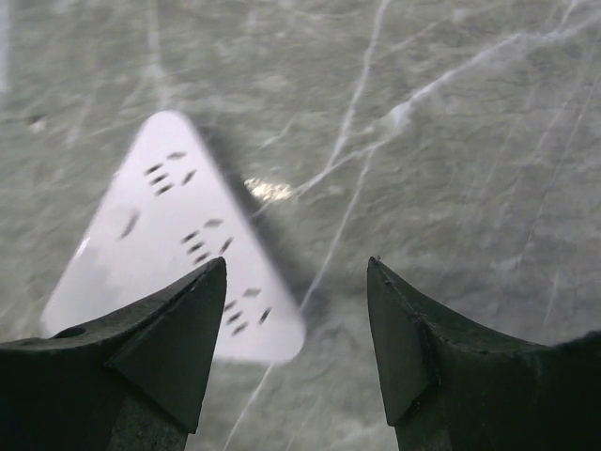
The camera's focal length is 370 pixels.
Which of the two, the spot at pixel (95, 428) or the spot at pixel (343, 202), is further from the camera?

the spot at pixel (343, 202)

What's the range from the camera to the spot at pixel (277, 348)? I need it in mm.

approximately 190 mm

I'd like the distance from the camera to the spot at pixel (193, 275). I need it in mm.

approximately 123 mm

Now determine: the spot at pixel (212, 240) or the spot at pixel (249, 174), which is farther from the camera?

the spot at pixel (249, 174)

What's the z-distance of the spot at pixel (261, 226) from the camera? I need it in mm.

approximately 224 mm

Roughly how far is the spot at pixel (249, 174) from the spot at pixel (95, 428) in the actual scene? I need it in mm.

approximately 173 mm

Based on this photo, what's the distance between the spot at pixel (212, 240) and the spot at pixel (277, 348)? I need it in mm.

approximately 65 mm

